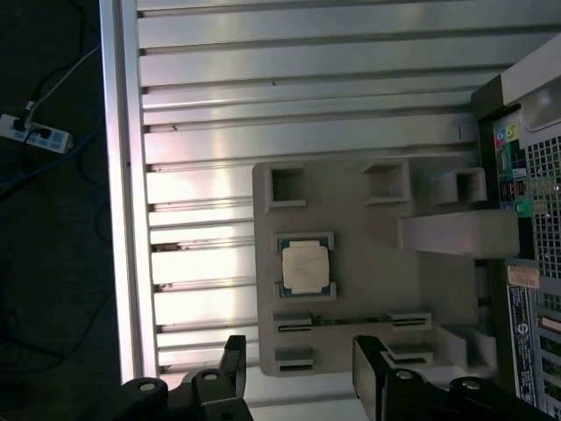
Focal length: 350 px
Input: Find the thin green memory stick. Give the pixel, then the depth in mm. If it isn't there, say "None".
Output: (351,319), 333 mm
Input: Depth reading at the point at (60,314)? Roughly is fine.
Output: 1135 mm
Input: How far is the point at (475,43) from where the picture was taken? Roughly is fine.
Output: 357 mm
